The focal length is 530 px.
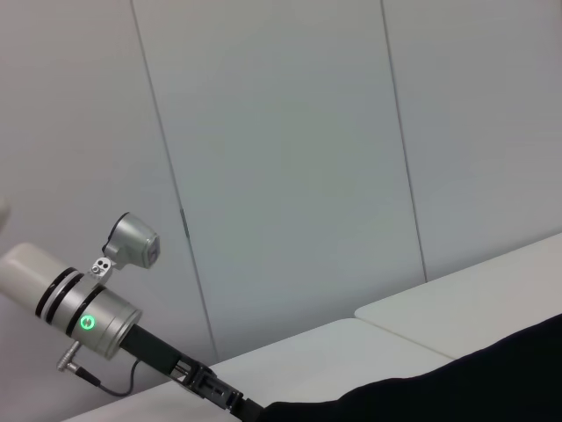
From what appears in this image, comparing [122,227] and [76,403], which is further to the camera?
[76,403]

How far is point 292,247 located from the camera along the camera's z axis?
880 millimetres

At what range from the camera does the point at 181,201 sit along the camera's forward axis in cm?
81.1

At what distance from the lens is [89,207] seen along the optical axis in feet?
2.512

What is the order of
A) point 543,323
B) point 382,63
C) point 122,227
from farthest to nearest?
point 382,63
point 543,323
point 122,227

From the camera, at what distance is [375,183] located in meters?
0.925

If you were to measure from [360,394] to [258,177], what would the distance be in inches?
15.24

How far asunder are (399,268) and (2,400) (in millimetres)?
655

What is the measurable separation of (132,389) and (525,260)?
682 mm

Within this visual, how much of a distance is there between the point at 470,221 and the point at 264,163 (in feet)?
1.378

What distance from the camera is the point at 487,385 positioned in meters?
0.554

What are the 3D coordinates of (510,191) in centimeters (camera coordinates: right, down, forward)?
(43.0, -4.2, 102.8)

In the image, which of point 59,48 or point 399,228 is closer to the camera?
point 59,48

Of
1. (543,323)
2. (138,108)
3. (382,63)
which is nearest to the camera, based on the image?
(543,323)

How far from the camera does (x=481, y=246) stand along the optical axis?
1017mm

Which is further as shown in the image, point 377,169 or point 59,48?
point 377,169

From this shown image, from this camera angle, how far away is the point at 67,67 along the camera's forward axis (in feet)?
2.420

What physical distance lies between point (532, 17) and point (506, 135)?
22.5cm

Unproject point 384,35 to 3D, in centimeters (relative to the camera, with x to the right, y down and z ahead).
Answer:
(16.4, -29.8, 89.9)

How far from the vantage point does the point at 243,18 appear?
0.815 meters

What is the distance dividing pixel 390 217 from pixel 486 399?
1.470ft

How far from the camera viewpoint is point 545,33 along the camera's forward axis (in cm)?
101.9

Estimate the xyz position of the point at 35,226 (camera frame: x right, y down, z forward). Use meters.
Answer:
(-0.347, 0.018, 0.743)
